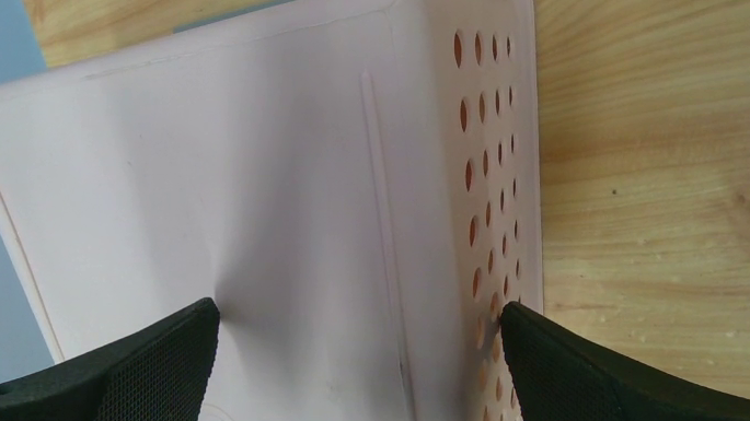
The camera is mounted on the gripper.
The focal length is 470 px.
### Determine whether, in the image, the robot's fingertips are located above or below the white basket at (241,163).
below

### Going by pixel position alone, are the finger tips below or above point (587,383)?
above

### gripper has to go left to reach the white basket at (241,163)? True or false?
true

